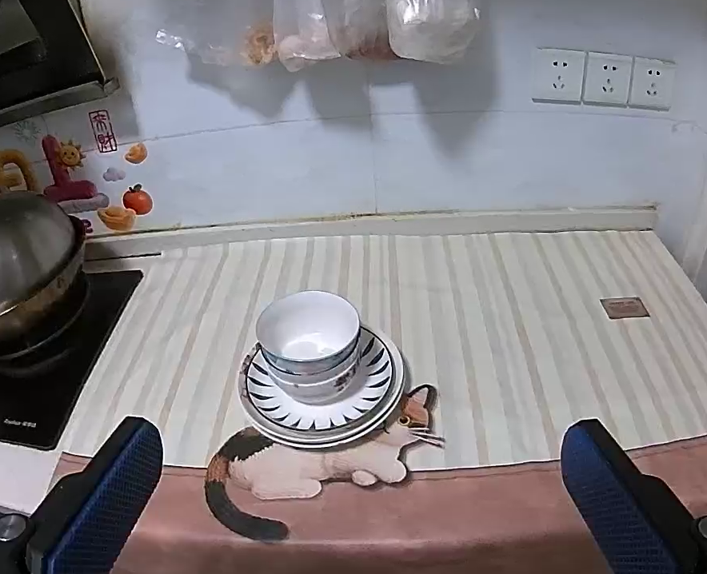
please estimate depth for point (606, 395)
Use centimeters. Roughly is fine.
56 cm.

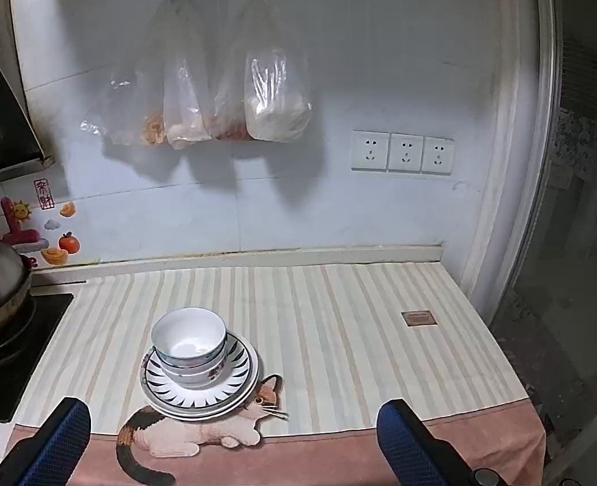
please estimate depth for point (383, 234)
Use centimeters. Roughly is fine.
89 cm.

